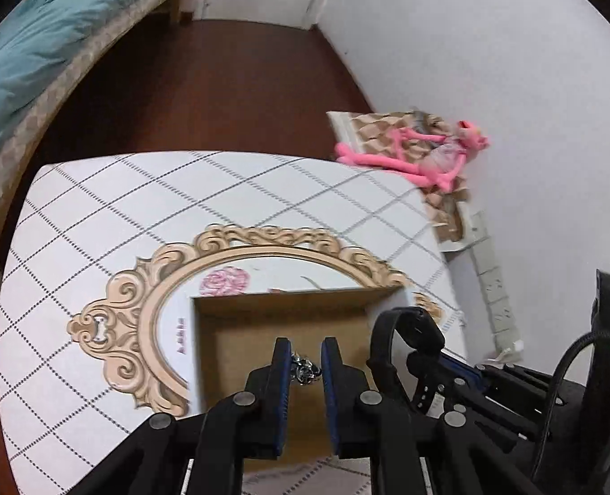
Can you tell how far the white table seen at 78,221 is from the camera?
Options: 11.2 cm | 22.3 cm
22.3 cm
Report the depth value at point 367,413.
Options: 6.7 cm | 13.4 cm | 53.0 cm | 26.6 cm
6.7 cm
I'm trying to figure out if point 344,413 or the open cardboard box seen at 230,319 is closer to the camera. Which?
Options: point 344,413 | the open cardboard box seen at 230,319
point 344,413
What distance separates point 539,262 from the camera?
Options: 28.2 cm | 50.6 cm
50.6 cm
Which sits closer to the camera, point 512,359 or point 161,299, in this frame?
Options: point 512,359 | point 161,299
point 161,299
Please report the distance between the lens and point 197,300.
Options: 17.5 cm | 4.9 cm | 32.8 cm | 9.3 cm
17.5 cm
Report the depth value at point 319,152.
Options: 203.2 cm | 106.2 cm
106.2 cm
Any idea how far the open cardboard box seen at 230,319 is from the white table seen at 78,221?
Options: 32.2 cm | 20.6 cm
20.6 cm
